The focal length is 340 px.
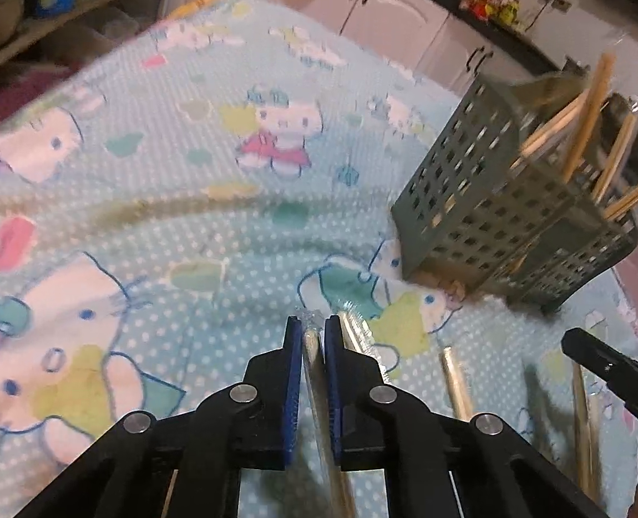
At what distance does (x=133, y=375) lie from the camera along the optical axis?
113 mm

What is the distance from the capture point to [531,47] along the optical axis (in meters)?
0.865

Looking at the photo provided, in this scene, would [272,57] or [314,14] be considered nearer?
[272,57]

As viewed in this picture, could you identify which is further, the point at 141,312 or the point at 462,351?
the point at 462,351

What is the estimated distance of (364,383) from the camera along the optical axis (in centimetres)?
8.6

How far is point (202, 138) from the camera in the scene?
0.208 meters

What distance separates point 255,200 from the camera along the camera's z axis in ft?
0.635

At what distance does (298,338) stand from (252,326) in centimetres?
4.8

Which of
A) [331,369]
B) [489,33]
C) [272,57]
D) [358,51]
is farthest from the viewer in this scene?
[489,33]

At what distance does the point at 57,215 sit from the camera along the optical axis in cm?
13.4

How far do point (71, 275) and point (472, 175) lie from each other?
20.6cm

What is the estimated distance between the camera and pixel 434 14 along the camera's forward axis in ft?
3.931

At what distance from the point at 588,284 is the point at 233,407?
1.513 feet

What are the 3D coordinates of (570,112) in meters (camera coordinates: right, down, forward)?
(0.174, -0.098, 0.172)

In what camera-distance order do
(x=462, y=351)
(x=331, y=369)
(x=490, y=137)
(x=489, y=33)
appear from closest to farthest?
(x=331, y=369) < (x=490, y=137) < (x=462, y=351) < (x=489, y=33)

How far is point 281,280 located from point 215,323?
0.042 meters

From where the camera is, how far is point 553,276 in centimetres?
22.3

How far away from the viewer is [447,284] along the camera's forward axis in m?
0.221

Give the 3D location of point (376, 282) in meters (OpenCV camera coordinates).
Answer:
(0.033, 0.013, 0.196)

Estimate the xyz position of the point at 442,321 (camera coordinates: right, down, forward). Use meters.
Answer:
(0.077, 0.039, 0.200)

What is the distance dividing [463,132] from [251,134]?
5.70 inches

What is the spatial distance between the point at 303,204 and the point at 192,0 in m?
1.534

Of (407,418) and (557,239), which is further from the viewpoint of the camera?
(557,239)
